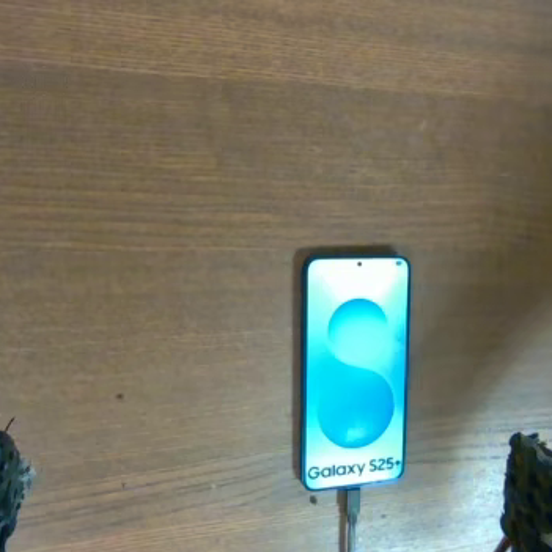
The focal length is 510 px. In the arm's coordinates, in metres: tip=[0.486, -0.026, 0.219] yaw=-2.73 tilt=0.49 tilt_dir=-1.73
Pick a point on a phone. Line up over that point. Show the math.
Phone: at (357, 288)
Where the gripper would land: (170, 320)
Offset right in the picture ≈ 0.120 m
Offset up in the picture ≈ 0.018 m
Picture right, in the arm's axes = (cos(yaw), sin(yaw)) = (cos(-2.73), sin(-2.73)) = (-0.916, -0.400)
Picture up, in the arm's axes = (-sin(yaw), cos(yaw)) = (0.400, -0.916)
Move = offset right × picture right + offset up × picture up = 0.120 × (-0.916, -0.400) + 0.018 × (0.400, -0.916) = (-0.103, -0.064) m
Target = tip + move = (0.486, -0.026) + (-0.103, -0.064) = (0.383, -0.090) m
Distance to move = √((-0.103)² + (-0.064)²) = 0.121 m
Lined up before moving (within 0.02 m)? 0.121 ≥ 0.02, so no
